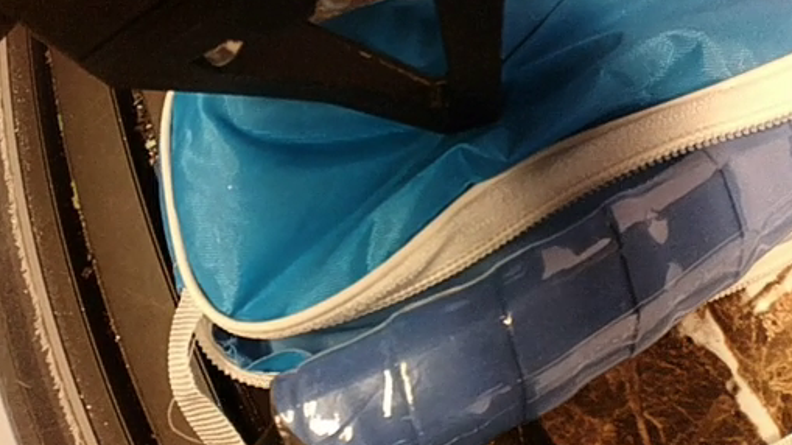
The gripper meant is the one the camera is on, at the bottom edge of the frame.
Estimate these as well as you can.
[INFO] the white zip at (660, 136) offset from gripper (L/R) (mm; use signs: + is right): +46
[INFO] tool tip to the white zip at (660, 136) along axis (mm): 19
